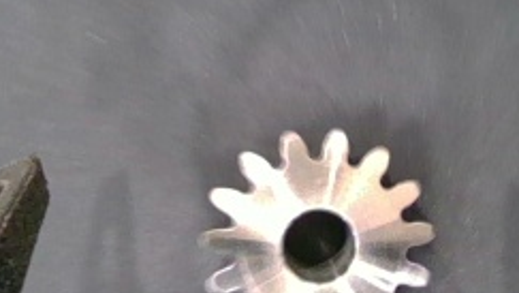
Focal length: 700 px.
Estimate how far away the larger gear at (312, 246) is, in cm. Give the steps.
Actual size ≈ 4.4 cm
Endpoints: (219, 251), (424, 242)
Size in the image = √((424 − 219)² + (251 − 242)²) = 205 px
Depth = focal length × actual size / size in the image = 700 × 4.4 / 205 = 15.0 cm
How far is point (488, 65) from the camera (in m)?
0.175
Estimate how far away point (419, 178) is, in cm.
17.8
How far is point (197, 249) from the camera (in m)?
0.181
